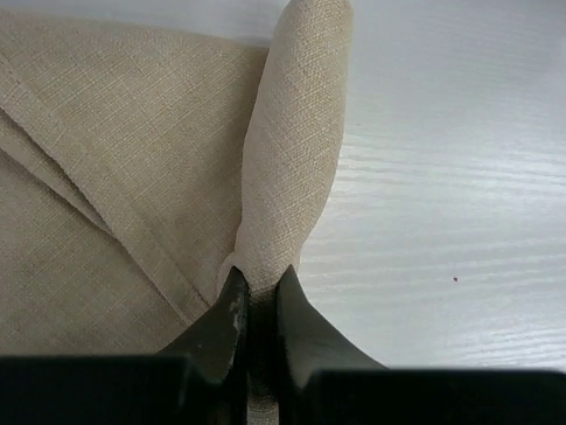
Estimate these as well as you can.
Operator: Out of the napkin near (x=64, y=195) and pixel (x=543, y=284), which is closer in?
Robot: napkin near (x=64, y=195)
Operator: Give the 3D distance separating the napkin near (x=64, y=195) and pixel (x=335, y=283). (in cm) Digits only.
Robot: 10.3
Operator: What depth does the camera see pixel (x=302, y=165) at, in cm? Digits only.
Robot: 14.4
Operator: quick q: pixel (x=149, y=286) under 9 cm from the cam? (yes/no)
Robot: no
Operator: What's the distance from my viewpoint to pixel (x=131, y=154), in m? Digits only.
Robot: 0.155
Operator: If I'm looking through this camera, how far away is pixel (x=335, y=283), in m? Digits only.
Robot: 0.180
